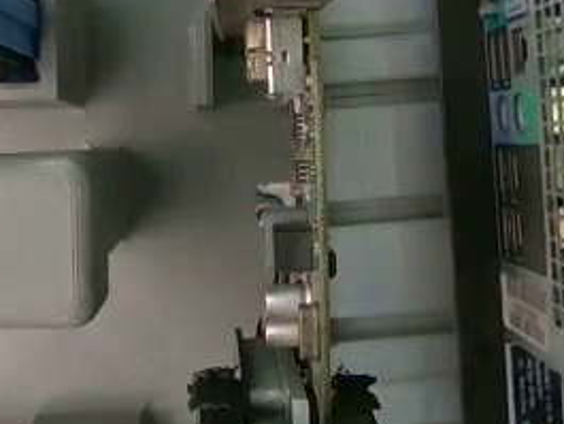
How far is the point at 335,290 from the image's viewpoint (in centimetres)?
29.1

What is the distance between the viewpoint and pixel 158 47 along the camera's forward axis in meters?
0.27

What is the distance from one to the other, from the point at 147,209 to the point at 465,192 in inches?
4.07

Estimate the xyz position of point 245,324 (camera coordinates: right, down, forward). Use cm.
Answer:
(-1.2, 3.7, 28.3)

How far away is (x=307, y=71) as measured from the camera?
14.6 centimetres

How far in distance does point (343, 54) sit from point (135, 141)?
7.6 centimetres

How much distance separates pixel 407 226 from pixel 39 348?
0.428 ft

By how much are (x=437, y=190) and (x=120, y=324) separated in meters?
0.12

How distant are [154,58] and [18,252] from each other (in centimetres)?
14.8

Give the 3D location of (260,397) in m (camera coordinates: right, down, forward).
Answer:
(-0.004, 0.031, 0.143)

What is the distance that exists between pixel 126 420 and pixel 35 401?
33 millimetres

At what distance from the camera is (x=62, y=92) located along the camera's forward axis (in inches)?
9.40

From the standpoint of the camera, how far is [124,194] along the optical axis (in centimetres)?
26.8

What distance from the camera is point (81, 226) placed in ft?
0.45

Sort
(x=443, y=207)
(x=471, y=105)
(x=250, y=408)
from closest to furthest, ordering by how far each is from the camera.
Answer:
(x=250, y=408) < (x=471, y=105) < (x=443, y=207)

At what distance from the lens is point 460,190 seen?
272 millimetres

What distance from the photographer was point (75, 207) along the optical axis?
0.449 feet

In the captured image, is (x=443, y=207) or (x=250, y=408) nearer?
(x=250, y=408)

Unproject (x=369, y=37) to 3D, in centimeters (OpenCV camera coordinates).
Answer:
(2.9, -5.9, 28.3)

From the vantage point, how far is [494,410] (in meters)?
0.28

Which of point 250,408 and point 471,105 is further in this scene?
point 471,105

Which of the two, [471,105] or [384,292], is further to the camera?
[384,292]

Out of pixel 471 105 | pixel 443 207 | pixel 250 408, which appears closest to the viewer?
pixel 250 408
